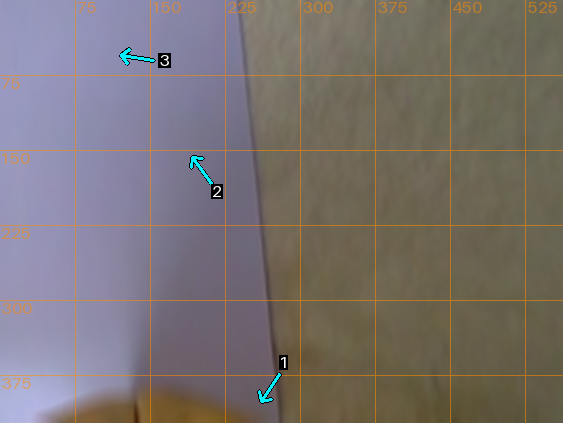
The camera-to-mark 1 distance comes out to 8.2 cm.
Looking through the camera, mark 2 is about 7.3 cm away.
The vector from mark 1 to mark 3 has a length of 3.6 cm.
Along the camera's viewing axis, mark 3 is 7.1 cm out.
